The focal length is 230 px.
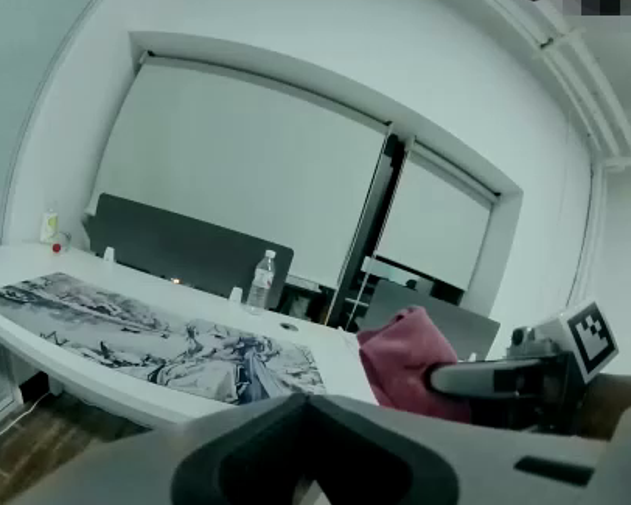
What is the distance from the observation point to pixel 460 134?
105.1cm

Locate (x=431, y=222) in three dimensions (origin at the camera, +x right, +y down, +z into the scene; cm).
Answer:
(64.9, -17.6, 126.1)

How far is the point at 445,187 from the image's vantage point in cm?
127.0

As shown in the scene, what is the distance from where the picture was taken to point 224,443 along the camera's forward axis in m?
0.055

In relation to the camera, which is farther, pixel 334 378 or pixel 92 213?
pixel 92 213

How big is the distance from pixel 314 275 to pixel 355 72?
0.946m

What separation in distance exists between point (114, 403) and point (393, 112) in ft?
4.560

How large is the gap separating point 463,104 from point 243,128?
3.688 ft

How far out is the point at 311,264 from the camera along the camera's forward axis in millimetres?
1085

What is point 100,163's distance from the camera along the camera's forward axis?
0.864 m

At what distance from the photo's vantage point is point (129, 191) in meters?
0.905

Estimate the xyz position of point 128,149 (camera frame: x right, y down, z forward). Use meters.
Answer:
(-0.859, -0.506, 0.890)

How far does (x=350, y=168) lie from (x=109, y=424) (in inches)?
63.78

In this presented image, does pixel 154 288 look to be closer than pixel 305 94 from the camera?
Yes

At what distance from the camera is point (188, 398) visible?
0.292m

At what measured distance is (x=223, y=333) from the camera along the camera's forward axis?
1.835 ft

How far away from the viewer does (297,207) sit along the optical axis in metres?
1.057

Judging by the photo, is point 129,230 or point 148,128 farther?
point 148,128

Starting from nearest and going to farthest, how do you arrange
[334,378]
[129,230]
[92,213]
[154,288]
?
1. [334,378]
2. [154,288]
3. [129,230]
4. [92,213]

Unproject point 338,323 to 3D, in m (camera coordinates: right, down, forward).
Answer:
(0.118, 0.367, 1.168)

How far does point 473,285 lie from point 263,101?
1542 mm

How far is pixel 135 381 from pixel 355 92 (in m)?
1.274

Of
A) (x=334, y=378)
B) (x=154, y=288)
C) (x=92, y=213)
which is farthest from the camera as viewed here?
(x=92, y=213)
